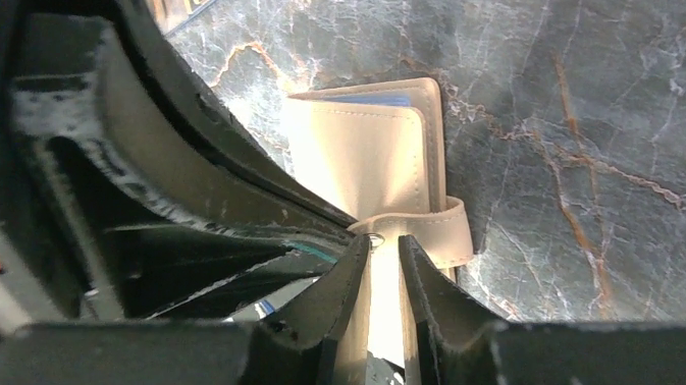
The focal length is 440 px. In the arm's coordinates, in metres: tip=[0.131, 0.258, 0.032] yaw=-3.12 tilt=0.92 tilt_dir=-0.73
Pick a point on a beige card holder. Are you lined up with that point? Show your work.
Beige card holder: at (367, 146)
Where the gripper would land if lowered straight down: (394, 239)
Offset right in the picture ≈ -0.017 m
Offset up in the picture ≈ 0.029 m
Picture right, in the arm's axes = (cos(yaw), sin(yaw)) = (cos(-3.12), sin(-3.12)) = (-1.000, -0.022)
Picture up, in the arm's axes = (-sin(yaw), cos(yaw)) = (0.022, -1.000)
Move = offset right × picture right + offset up × picture up = -0.017 × (-1.000, -0.022) + 0.029 × (0.022, -1.000) = (0.018, -0.029) m
Target = tip + move = (0.131, 0.258) + (0.018, -0.029) = (0.149, 0.229) m
Distance to move = √(0.018² + (-0.029)²) = 0.034 m
Lined up (within 0.02 m)? 0.034 ≥ 0.02, so no
